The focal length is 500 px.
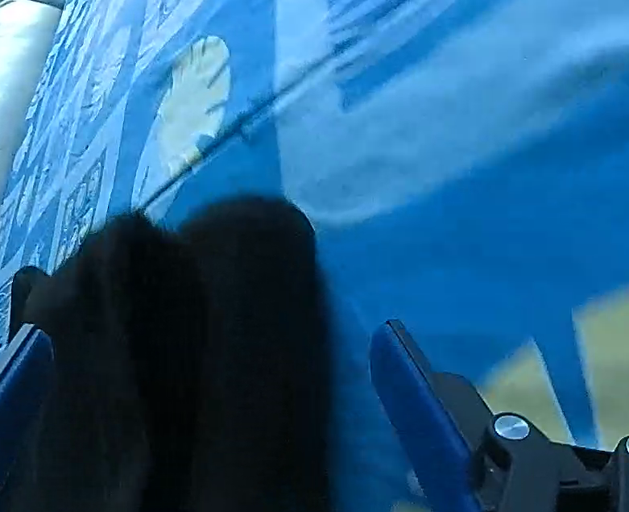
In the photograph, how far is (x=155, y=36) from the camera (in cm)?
42.2

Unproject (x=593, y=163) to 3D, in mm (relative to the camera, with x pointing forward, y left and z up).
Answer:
(105, -69, 19)

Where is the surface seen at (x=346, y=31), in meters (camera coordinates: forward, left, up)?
(0.191, -0.016, 0.092)

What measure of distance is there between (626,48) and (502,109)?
0.135 feet

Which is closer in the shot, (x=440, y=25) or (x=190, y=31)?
(x=440, y=25)

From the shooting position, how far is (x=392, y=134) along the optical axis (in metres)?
0.16

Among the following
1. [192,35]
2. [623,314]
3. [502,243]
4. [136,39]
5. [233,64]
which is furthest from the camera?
[136,39]

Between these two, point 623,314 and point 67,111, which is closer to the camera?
point 623,314

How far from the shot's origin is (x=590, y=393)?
95 millimetres

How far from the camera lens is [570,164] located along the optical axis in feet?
0.36

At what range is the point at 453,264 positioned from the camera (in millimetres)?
133

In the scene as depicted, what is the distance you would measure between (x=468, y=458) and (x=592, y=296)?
1.94 inches

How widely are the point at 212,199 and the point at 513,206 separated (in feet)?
0.53

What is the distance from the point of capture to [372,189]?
0.16m

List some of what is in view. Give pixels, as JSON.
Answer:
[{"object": "pants", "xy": [196, 401]}]

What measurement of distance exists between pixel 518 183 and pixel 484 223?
0.046 ft

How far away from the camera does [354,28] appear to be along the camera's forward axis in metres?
0.19

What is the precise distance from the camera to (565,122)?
0.11 m
